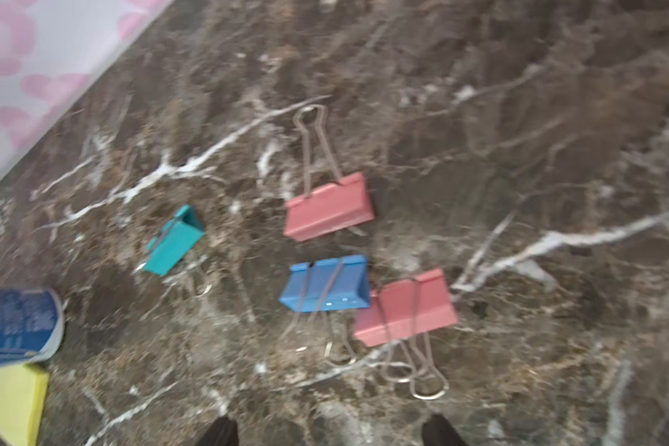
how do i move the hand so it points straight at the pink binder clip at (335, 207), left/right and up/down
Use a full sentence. In the plane perpendicular to the gripper's axis, the tool must move to align with the pink binder clip at (335, 207) by 5 millimeters to the right and 28 millimeters up.
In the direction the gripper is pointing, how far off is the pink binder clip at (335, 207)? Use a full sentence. The fingertips would draw even with the pink binder clip at (335, 207) after a forward move of 113 millimeters.
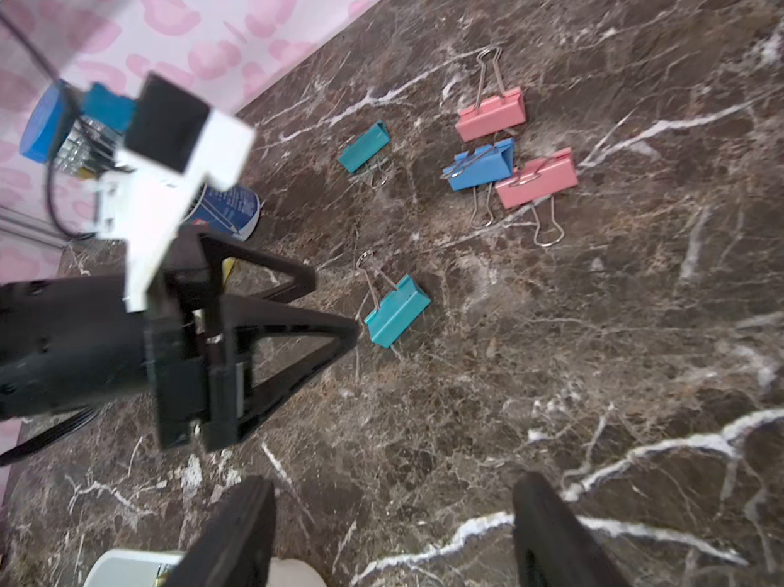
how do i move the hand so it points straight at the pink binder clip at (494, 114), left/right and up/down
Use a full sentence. In the plane perpendicular to the gripper's axis, the tool must move to align with the pink binder clip at (494, 114) by 80 millimeters to the right and 35 millimeters up.
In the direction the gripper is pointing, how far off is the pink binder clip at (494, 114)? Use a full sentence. The fingertips would draw even with the pink binder clip at (494, 114) after a forward move of 277 millimeters.
